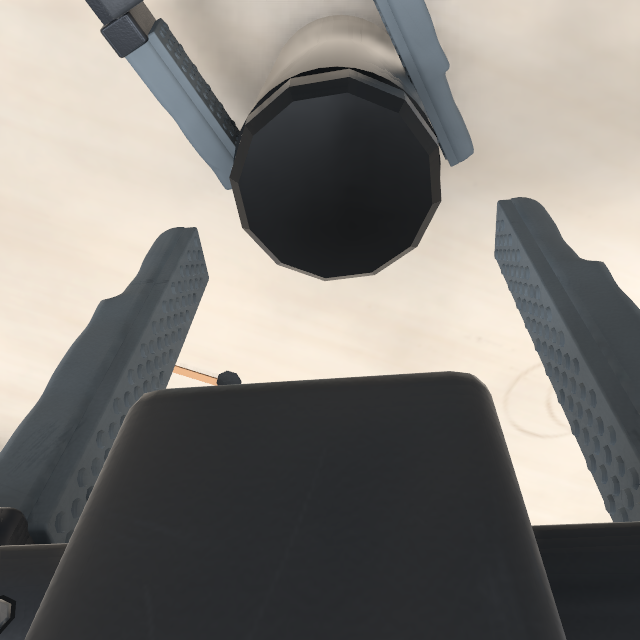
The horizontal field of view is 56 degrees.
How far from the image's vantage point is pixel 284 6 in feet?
0.942

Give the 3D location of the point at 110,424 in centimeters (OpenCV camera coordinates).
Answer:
(-3.7, 1.8, 10.5)

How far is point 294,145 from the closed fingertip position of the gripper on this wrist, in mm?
38

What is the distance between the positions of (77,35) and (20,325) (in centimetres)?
19.3

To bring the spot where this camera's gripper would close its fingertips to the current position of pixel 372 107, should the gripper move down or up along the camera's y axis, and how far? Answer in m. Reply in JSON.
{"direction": "up", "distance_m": 0.040}

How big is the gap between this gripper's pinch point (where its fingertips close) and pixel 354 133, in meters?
0.036

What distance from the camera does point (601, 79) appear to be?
300 millimetres

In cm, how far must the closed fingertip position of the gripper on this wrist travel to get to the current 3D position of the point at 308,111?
4.2

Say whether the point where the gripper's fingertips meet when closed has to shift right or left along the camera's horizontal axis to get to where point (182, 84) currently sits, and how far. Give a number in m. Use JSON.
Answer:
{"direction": "left", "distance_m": 0.057}

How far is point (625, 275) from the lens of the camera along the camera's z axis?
14.16 inches

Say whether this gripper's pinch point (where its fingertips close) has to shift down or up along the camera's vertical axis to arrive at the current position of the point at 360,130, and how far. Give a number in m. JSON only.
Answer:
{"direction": "up", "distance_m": 0.035}

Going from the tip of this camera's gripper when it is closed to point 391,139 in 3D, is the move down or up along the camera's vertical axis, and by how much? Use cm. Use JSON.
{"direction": "up", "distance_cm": 3.2}

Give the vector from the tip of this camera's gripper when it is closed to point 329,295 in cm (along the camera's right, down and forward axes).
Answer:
(-0.1, 0.7, 20.8)

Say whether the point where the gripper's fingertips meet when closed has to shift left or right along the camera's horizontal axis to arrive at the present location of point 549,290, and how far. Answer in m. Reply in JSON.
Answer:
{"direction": "right", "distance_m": 0.038}

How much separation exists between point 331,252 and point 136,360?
0.321 feet

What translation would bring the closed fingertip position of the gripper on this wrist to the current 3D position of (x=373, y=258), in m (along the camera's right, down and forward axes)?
(0.011, 0.001, 0.036)

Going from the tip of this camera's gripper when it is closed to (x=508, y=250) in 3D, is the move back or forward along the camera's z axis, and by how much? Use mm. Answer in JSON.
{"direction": "back", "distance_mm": 19}

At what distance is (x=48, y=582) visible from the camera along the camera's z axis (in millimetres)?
63

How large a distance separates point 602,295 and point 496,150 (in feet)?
0.749

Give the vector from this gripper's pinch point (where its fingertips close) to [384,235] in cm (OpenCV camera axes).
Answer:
(1.4, -0.6, 3.1)
